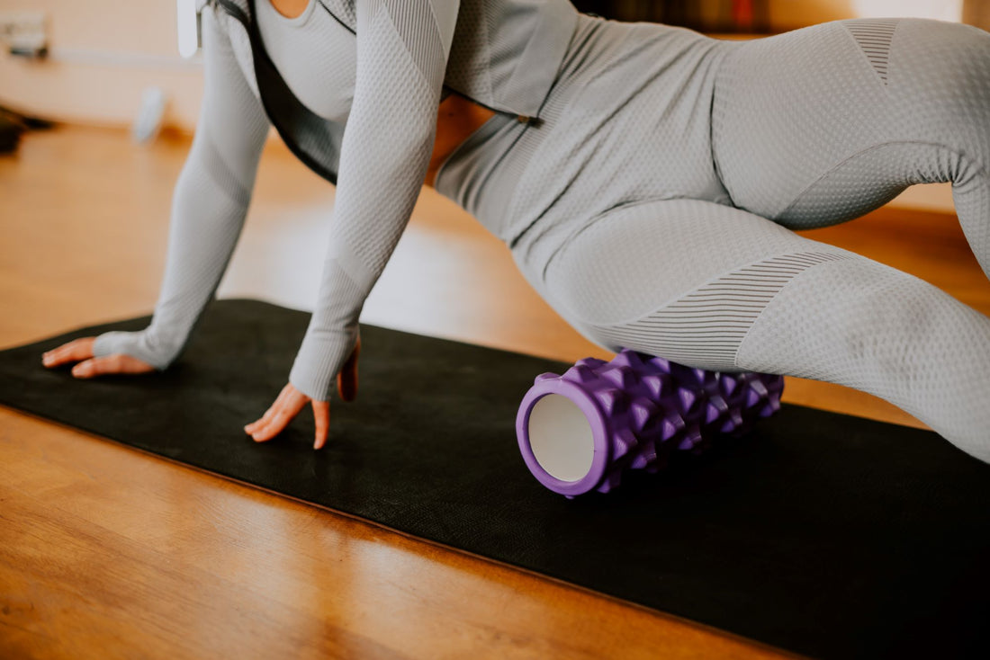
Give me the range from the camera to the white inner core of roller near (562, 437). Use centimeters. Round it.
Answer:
135 centimeters.
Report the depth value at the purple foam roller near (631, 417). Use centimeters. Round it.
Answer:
129 centimeters.
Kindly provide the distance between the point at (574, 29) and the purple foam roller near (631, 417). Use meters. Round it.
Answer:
0.42 meters.
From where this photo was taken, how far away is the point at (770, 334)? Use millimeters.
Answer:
1197 millimeters.
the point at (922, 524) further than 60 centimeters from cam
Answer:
Yes.
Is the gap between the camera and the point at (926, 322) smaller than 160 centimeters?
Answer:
Yes.
